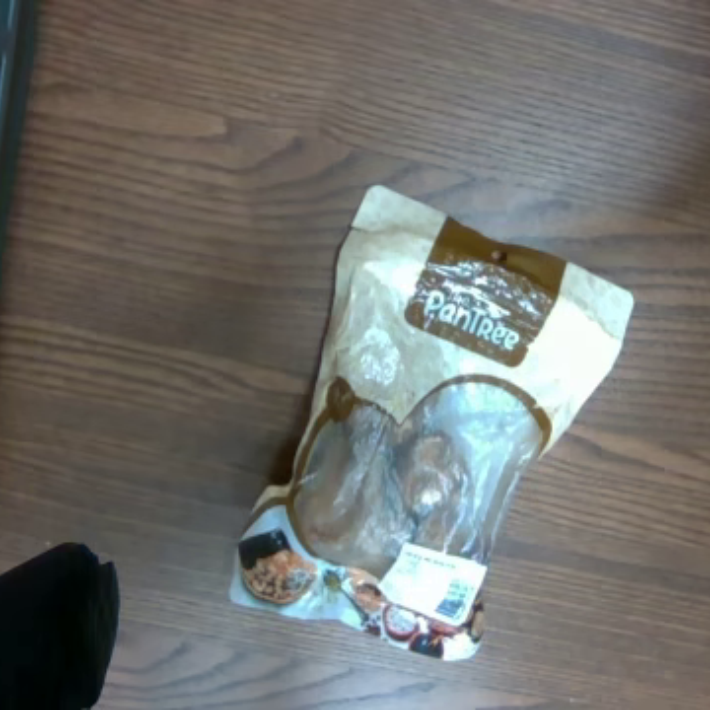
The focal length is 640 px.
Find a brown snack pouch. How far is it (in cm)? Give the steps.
Location: (476, 326)
Edge pixels: (349, 624), (502, 246)
Size in pixels = √((502 - 349)² + (624 - 246)²) = 408 px
True size ≈ 21.4 cm
Distance from the camera = focal length · true size / size in pixels = 640 · 21.4 / 408 = 33.6 cm
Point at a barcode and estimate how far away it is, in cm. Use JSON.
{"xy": [454, 602], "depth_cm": 33.2}
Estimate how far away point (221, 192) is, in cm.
33.5
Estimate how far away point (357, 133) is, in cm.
33.7
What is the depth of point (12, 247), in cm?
33.0
